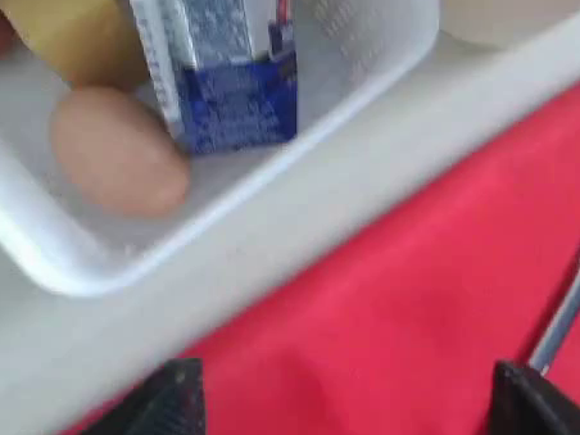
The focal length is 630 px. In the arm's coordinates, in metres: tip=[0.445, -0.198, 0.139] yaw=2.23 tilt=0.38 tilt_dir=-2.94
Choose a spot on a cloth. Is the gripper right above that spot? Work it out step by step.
Cloth: pixel (347, 386)
Where the gripper would land: (290, 309)
Error right in the image ≈ 0.024 m
Error up in the image ≈ -0.034 m
Image right, in the arm's axes = (cos(yaw), sin(yaw)) = (cos(2.23), sin(2.23)) = (-0.612, 0.790)
Image up, in the arm's axes = (-sin(yaw), cos(yaw)) = (-0.790, -0.612)
Move = error right × image right + error up × image up = 0.024 × (-0.612, 0.790) + (-0.034) × (-0.790, -0.612) = (0.012, 0.040) m
Target = tip + move = (0.445, -0.198) + (0.012, 0.040) = (0.457, -0.158) m
Distance to move = √(0.012² + 0.040²) = 0.042 m
Lined up (within 0.02 m)? 0.042 ≥ 0.02, so no
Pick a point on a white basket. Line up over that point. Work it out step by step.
White basket: pixel (367, 14)
Where the gripper would land: (290, 309)
Error right in the image ≈ 0.023 m
Error up in the image ≈ 0.108 m
Image right, in the arm's axes = (cos(yaw), sin(yaw)) = (cos(2.23), sin(2.23)) = (-0.612, 0.790)
Image up, in the arm's axes = (-sin(yaw), cos(yaw)) = (-0.790, -0.612)
Move = error right × image right + error up × image up = 0.023 × (-0.612, 0.790) + 0.108 × (-0.790, -0.612) = (-0.099, -0.048) m
Target = tip + move = (0.445, -0.198) + (-0.099, -0.048) = (0.346, -0.246) m
Distance to move = √((-0.099)² + (-0.048)²) = 0.110 m
Lined up before the move (within 0.02 m)? 0.110 ≥ 0.02, so no
